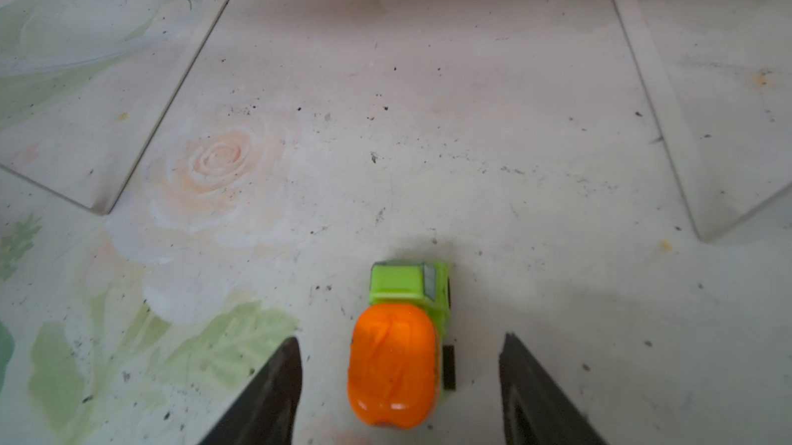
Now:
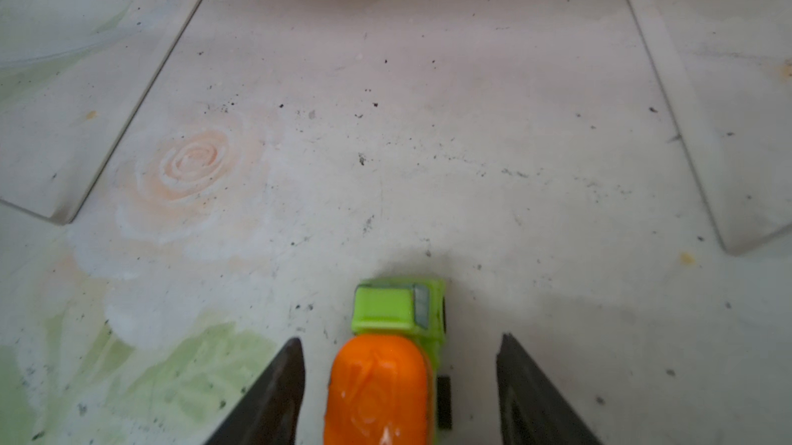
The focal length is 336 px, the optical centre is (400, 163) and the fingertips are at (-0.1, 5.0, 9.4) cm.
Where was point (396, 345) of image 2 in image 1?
[408, 311]
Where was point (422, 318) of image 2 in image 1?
[431, 291]
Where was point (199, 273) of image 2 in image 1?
[227, 258]
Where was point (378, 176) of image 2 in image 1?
[388, 173]
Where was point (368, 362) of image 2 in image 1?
[385, 324]
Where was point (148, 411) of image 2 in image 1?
[185, 377]
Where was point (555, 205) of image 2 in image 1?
[549, 198]
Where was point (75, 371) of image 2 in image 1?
[118, 343]
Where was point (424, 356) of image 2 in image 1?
[433, 323]
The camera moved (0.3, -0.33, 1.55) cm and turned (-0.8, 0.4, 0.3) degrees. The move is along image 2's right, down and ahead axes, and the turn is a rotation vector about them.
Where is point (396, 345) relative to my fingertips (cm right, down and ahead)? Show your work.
In image 1: (408, 311)
Lens distortion: small
Corrected for the turn = (408, 311) rotated by (0.8, -0.4, -0.3) degrees = (406, 305)
Parallax in y = 305 - 345 = -40 px
Pixels from centre = 305 - 163 = 142 px
Depth = (focal length * move down - pixels from centre * move ahead) / parallax = (336 * (-0.33) - 142 * 1.55) / (-40) = (-110.88 - 220.1) / (-40) = -330.98 / (-40) = 8.3 cm
Right of the camera: about -0.1 cm
Down from the camera: about 4.2 cm
Offset = (right, down, depth) - fingertips = (-0.1, 4.2, 8.3) - (-0.1, 5.0, 9.4) = (0.0, -0.8, -1.1) cm
If I closed now, would that point be between the fingertips? maybe
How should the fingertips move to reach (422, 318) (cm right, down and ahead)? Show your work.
In image 1: (431, 291)
Lens distortion: small
Corrected for the turn = (431, 291) rotated by (0.8, -0.4, -0.3) degrees = (429, 285)
Parallax in y = 285 - 318 = -33 px
Pixels from centre = 285 - 163 = 122 px
Depth = (focal length * move down - pixels from centre * move ahead) / parallax = (336 * (-0.33) - 122 * 1.55) / (-33) = (-110.88 - 189.1) / (-33) = -299.98 / (-33) = 9.1 cm
Right of the camera: about 0.6 cm
Down from the camera: about 3.9 cm
Offset = (right, down, depth) - fingertips = (0.6, 3.9, 9.1) - (-0.1, 5.0, 9.4) = (0.7, -1.1, -0.3) cm
If I closed now, would that point be between the fingertips? maybe
